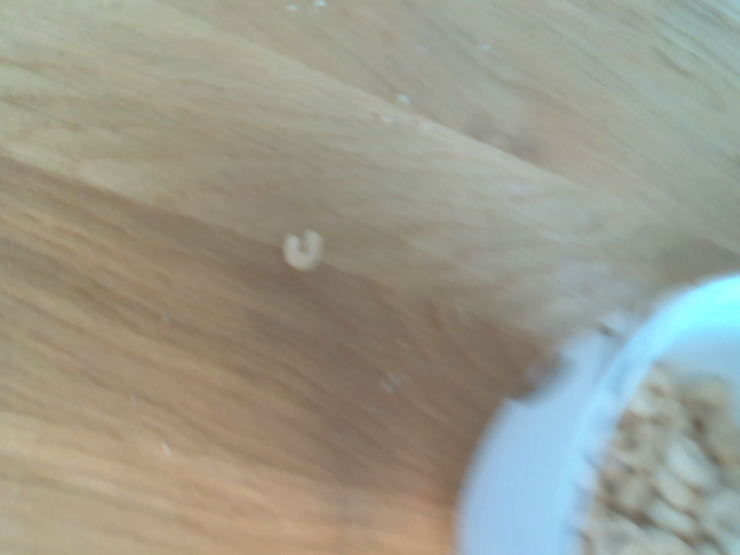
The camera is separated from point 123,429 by six inches.
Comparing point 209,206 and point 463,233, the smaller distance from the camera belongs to point 209,206.
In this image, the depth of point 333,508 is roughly seven inches.
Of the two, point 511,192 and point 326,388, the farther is point 511,192.
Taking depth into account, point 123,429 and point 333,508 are two inches apart.
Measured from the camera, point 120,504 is six inches away.
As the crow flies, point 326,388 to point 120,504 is two inches.
